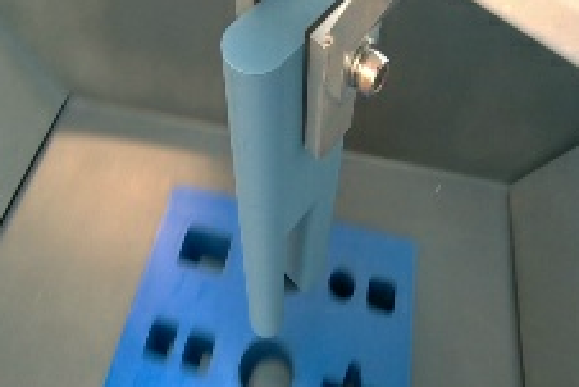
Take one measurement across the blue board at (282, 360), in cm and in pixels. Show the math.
Real size ~ 23.2 cm
Opposite edges: (115, 353), (407, 366)
Size in the image = sqrt((407 - 115)**2 + (366 - 353)**2) = 292 px
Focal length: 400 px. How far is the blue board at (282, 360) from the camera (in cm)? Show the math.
Distance = focal length * real size / size in the image = 400 * 23.2 / 292 = 31.8 cm
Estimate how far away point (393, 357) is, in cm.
31.1
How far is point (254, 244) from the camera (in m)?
0.172
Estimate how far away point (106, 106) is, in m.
0.510
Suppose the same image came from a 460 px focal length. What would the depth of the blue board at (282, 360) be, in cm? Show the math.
Distance = focal length * real size / size in the image = 460 * 23.2 / 292 = 36.5 cm
